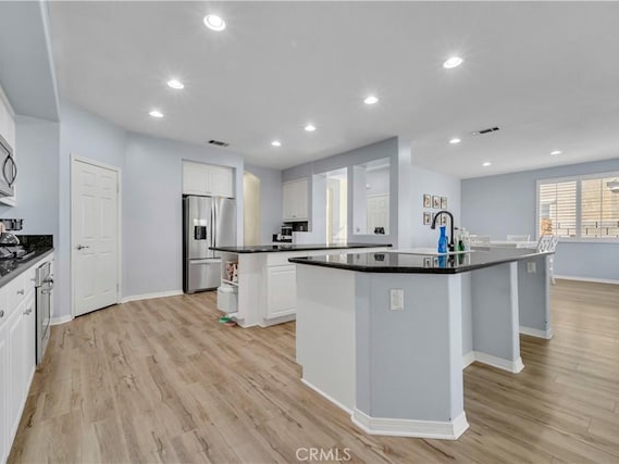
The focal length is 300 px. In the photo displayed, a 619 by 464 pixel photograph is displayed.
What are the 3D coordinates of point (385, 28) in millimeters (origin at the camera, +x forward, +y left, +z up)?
(2225, -562, 1509)

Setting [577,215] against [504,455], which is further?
[577,215]

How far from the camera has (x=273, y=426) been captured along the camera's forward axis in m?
1.70

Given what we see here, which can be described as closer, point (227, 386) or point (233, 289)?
point (227, 386)

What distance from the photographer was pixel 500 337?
2402mm

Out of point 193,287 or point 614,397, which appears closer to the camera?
point 614,397

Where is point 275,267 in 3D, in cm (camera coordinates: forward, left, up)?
(341, 39, -41)

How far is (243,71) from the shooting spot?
279cm

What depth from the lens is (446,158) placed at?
248 inches

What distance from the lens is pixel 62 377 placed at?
87.0 inches

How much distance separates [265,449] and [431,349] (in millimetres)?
1007

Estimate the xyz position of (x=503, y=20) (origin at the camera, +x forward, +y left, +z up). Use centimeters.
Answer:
(213, -136, 150)

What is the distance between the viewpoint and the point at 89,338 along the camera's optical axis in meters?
3.00

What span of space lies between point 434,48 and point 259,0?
1444 millimetres

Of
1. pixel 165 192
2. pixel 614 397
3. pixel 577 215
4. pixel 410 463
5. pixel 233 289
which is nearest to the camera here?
pixel 410 463

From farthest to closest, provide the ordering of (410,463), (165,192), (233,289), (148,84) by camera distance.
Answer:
(165,192), (233,289), (148,84), (410,463)

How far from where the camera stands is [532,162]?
6.56m

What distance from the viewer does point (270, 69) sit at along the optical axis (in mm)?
2757

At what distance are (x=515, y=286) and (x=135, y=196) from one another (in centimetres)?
490

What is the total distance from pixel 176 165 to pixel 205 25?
319cm

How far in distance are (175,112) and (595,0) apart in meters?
3.98

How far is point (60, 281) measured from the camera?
348 cm

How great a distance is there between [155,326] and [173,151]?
9.60 feet
